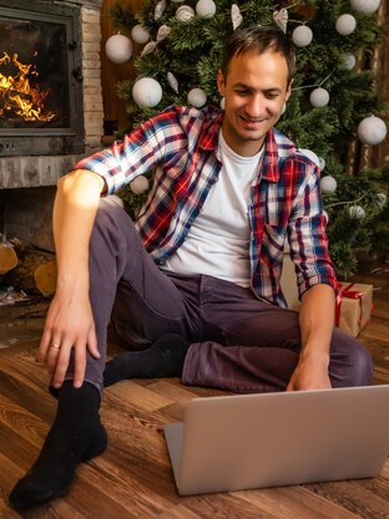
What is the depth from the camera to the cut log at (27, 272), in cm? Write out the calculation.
Edge pixels: (30, 247), (30, 296)
Actual size across the view ~ 19.2 cm
Apparent size = 296 - 247 = 49 px
Focal length ~ 600 px
Distance = focal length * actual size / apparent size = 600 * 19.2 / 49 = 235.1 cm
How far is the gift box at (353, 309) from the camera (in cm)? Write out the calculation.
Edge pixels: (357, 283), (353, 336)
Actual size across the view ~ 16.5 cm
Apparent size = sqrt((357 - 353)**2 + (336 - 283)**2) = 53 px
Distance = focal length * actual size / apparent size = 600 * 16.5 / 53 = 186.8 cm
